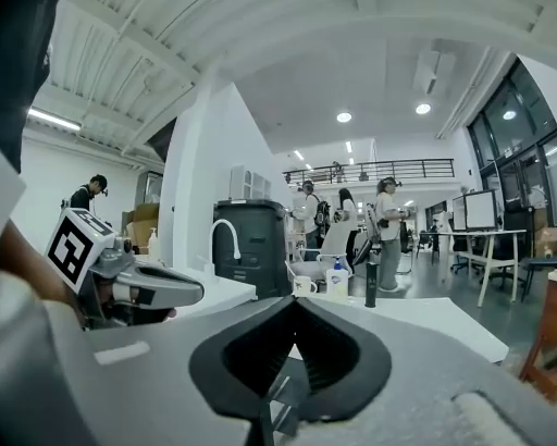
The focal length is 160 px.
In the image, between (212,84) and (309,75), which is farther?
(309,75)

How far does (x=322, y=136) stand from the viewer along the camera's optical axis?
6296mm

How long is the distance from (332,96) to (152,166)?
553.3 cm

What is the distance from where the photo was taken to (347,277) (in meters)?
0.602

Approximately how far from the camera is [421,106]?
3481 mm

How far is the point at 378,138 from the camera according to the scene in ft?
17.729

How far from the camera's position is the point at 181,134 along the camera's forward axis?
5.981 ft

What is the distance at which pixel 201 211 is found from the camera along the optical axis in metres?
1.234

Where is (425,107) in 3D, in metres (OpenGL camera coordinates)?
(4.719, 3.822, -3.441)

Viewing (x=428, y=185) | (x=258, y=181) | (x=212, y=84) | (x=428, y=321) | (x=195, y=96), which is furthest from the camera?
(x=428, y=185)

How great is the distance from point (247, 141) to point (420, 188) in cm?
584.4

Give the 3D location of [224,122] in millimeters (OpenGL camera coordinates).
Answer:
(-527, 949, -1399)

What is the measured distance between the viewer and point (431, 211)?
4.703 m

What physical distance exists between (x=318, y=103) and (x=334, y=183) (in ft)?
9.984

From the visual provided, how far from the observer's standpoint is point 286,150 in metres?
7.280

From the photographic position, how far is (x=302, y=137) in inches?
257.95

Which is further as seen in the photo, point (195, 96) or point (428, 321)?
point (195, 96)

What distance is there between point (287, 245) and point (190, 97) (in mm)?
2100

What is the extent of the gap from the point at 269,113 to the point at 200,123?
5.390 m

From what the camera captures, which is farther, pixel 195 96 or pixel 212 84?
pixel 195 96

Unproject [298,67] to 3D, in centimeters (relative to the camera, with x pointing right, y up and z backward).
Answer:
(46.5, 438.7, -358.5)

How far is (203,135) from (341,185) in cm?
580.6

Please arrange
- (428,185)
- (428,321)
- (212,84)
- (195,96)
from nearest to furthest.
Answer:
(428,321)
(212,84)
(195,96)
(428,185)
